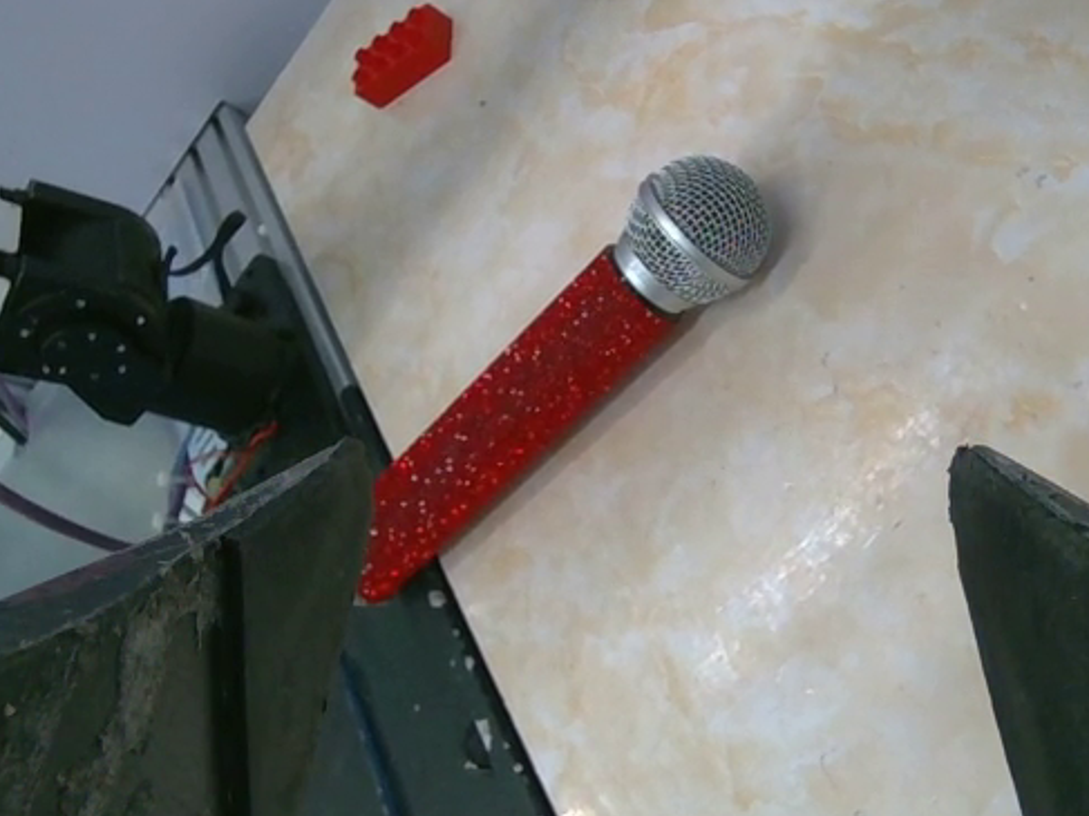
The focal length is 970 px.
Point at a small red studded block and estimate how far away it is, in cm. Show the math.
Pixel: (410, 48)
Edges: (356, 92), (450, 20)
Apparent span = √((450 - 356)² + (92 - 20)²) = 118 px
Real span ≈ 7.1 cm
Depth = focal length × real span / apparent span = 970 × 7.1 / 118 = 58.4 cm
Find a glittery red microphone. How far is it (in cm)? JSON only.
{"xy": [687, 253], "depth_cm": 32.3}
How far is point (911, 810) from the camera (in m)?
0.26
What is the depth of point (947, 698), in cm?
26.5
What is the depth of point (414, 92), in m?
0.56
